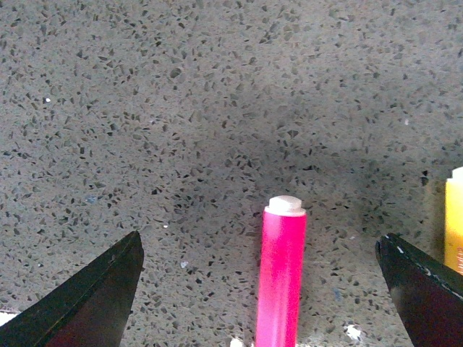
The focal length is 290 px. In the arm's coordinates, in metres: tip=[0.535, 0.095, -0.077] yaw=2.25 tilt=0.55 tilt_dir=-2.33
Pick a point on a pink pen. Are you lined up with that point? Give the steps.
Pink pen: pixel (281, 275)
Going straight down, the gripper lands at: (254, 234)
Offset right in the picture ≈ 0.009 m
Offset up in the picture ≈ -0.013 m
Picture right, in the arm's axes = (cos(yaw), sin(yaw)) = (cos(2.25), sin(2.25)) = (-0.628, 0.778)
Picture up, in the arm's axes = (-sin(yaw), cos(yaw)) = (-0.778, -0.628)
Move = offset right × picture right + offset up × picture up = 0.009 × (-0.628, 0.778) + (-0.013) × (-0.778, -0.628) = (0.004, 0.015) m
Goal = tip + move = (0.535, 0.095) + (0.004, 0.015) = (0.539, 0.110) m
Distance to move = √(0.004² + 0.015²) = 0.016 m
Lined up (within 0.02 m)? 0.016 < 0.02, so yes
